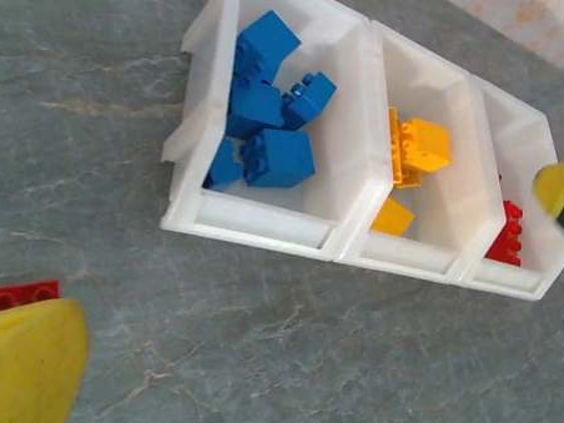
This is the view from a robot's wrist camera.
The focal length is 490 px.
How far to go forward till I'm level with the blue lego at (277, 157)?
Close to 9 in.
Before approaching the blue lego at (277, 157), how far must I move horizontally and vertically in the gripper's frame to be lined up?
You'd move 1 in left and 3 in down.
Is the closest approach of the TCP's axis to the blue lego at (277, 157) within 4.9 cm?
no
